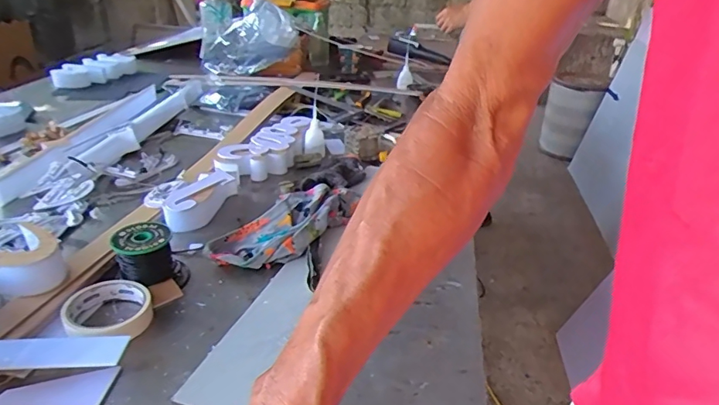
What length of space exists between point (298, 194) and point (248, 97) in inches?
23.90

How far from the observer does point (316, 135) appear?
3.331 feet

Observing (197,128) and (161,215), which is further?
(197,128)

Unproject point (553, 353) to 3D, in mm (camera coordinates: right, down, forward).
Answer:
(643, 499, 1649)

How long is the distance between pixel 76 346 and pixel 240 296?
18.5cm

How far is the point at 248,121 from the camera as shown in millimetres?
1110

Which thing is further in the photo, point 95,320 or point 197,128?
point 197,128

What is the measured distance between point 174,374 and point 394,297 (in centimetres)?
30.8

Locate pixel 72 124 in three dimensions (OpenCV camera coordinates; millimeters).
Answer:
(-628, -171, 1095)

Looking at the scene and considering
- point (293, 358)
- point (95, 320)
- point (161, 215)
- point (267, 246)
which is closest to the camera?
point (293, 358)

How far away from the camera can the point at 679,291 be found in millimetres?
182

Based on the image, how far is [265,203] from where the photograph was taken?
88.0 centimetres

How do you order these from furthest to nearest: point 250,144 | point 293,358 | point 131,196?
point 250,144 → point 131,196 → point 293,358

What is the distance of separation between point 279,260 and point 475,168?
39.9cm

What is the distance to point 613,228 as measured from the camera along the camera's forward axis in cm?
201.2

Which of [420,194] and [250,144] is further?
[250,144]

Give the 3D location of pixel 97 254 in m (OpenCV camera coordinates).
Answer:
(-0.339, 0.067, 0.645)

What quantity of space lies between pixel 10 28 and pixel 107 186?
1.723m

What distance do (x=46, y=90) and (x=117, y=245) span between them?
0.979 meters

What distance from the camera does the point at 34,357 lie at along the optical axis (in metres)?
0.474

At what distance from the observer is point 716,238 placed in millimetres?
168

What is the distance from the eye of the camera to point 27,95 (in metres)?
1.310

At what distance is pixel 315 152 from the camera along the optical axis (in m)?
1.026
